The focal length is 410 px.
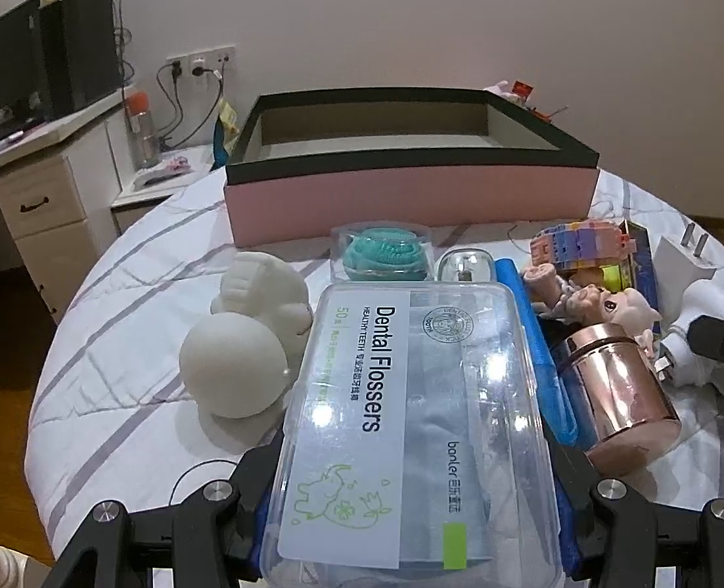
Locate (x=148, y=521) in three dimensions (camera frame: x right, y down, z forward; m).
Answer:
(-0.048, 0.048, 0.069)

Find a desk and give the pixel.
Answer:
(25, 182)

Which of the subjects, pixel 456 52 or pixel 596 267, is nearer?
pixel 596 267

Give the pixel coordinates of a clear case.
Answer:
[384,253]

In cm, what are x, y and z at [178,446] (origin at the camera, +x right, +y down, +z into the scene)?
(-7.8, 6.2, 14.8)

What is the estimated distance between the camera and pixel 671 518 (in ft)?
0.183

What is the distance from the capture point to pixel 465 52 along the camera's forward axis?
1211mm

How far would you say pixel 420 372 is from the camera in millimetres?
94

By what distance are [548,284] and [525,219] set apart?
0.132 meters

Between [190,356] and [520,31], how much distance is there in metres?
1.542

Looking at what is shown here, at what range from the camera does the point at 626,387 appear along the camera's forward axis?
0.122m

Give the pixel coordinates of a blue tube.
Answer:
[541, 360]

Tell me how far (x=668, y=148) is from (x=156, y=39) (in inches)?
89.07

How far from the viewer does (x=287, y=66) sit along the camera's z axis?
3.877ft

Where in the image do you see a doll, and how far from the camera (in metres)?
(591, 300), 0.166 metres

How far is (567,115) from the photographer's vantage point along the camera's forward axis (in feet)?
4.543

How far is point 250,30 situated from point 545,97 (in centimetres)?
111.1

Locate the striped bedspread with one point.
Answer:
(110, 398)

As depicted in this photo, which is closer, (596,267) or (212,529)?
(212,529)

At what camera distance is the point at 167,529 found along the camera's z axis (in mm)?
68

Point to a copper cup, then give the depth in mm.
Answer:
(617, 393), 122 mm

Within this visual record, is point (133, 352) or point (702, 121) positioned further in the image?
point (702, 121)

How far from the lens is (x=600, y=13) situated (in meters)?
1.098
